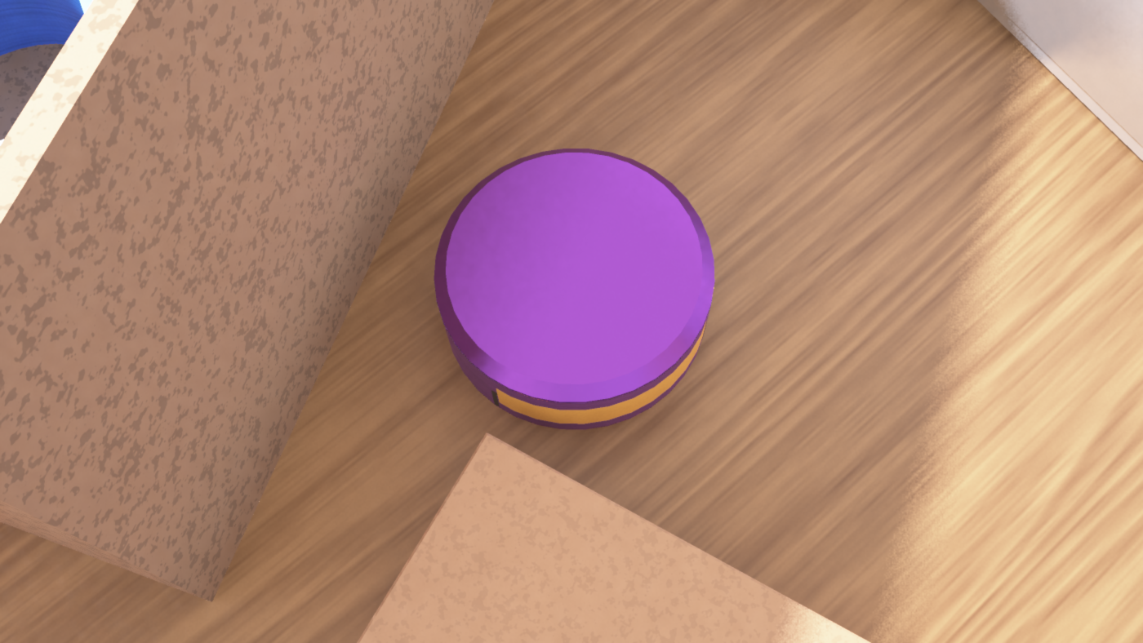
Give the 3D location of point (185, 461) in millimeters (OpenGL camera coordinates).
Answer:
(-99, -36, -283)

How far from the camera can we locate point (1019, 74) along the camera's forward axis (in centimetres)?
39.7

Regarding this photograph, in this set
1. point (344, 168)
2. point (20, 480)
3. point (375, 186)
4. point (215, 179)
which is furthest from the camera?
point (375, 186)

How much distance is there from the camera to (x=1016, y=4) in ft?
1.270

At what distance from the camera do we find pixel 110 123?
0.208 meters

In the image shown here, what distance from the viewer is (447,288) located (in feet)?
1.081

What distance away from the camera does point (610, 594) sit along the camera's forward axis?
30.3 cm

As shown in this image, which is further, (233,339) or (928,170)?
(928,170)

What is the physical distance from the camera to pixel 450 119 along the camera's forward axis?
1.291 feet

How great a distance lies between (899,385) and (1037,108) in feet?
0.391

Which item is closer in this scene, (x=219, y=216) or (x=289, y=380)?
(x=219, y=216)

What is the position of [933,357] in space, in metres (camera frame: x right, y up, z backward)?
(0.116, -0.012, -0.356)

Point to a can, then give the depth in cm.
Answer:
(575, 287), 32.9 cm

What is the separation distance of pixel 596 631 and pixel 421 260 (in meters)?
0.139

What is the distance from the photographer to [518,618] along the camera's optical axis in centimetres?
30.1

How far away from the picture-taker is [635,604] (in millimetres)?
302

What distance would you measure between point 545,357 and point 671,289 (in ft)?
0.140

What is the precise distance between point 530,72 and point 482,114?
0.081ft
